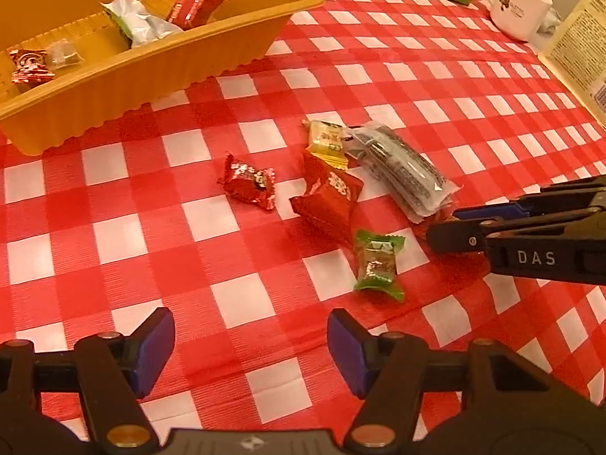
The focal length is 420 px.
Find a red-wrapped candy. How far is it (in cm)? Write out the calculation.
Location: (251, 185)
Opposite edges: (224, 173), (274, 191)
Apparent size = √((274 - 224)² + (191 - 173)²) = 53 px
Real size ≈ 3.2 cm
Distance from the camera = focal length × real size / apparent size = 420 × 3.2 / 53 = 25.4 cm
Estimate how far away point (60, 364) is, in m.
0.085
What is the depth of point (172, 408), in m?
0.183
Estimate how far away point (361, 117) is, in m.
0.323
